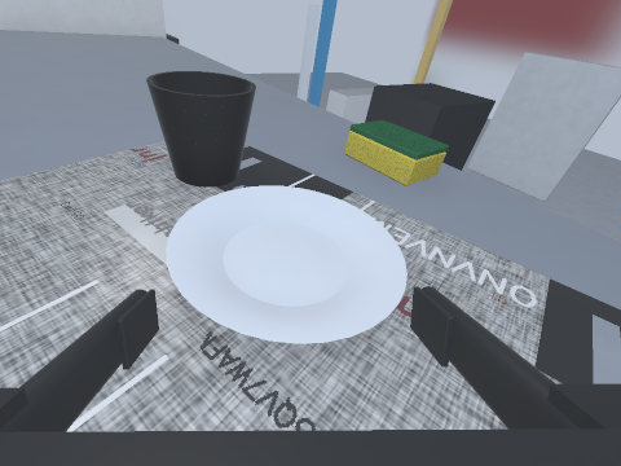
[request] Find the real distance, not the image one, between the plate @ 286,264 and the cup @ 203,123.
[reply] 120 millimetres
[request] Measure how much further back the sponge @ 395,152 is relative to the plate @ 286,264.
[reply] 125 millimetres
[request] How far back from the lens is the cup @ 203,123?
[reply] 218 millimetres
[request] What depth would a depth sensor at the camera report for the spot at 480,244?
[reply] 254 millimetres
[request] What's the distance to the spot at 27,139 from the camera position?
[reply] 280 millimetres
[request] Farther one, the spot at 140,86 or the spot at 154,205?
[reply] the spot at 140,86
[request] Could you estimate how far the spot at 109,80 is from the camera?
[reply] 485 millimetres
